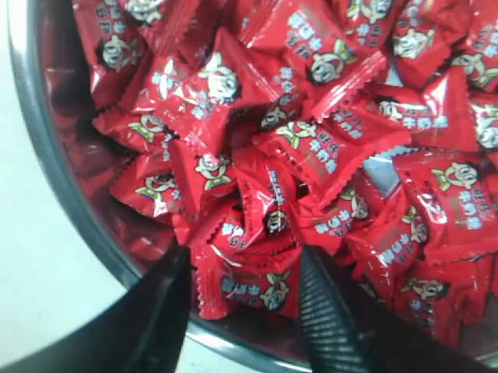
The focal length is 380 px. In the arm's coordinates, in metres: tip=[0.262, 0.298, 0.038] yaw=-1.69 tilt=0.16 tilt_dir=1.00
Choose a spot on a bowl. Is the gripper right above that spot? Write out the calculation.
Bowl: at (261, 341)
Spot straight below the gripper: (256, 230)
Offset right in the image: about 0.004 m
Offset up in the image: about -0.036 m
Image right, in the arm's axes = (cos(yaw), sin(yaw)) = (cos(-1.69), sin(-1.69)) = (-0.119, -0.993)
Image up, in the arm's axes = (-sin(yaw), cos(yaw)) = (0.993, -0.119)
Move = offset right * image right + offset up * image up = 0.004 * (-0.119, -0.993) + (-0.036) * (0.993, -0.119) = (-0.036, 0.000) m
Goal = tip + move = (0.262, 0.298) + (-0.036, 0.000) = (0.226, 0.298) m
Length of the move = sqrt((-0.036)^2 + 0.000^2) = 0.036 m
Lined up (within 0.02 m)? 0.036 >= 0.02, so no
